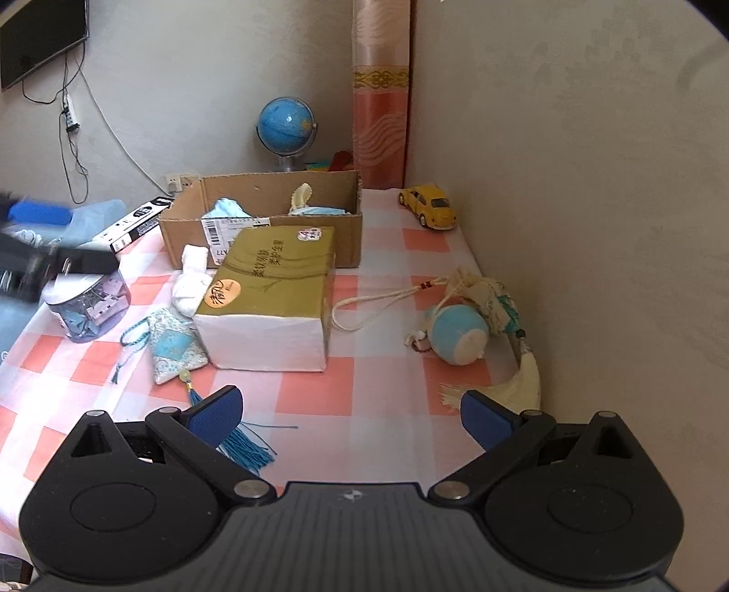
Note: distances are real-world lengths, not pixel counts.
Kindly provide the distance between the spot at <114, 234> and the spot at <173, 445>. 50.4 cm
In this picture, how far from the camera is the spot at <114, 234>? 42.1 cm
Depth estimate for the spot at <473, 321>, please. 24.0 cm
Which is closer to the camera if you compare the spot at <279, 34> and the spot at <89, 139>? the spot at <279, 34>
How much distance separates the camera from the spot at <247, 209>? 44.6 cm
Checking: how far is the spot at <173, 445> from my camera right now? 6.8 cm
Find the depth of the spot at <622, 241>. 14.5 cm
